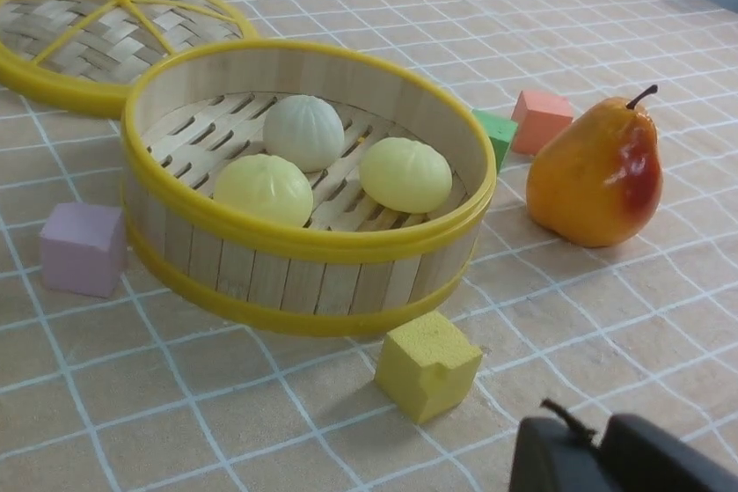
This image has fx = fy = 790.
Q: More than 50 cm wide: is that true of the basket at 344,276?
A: No
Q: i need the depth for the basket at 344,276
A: 41.0 cm.
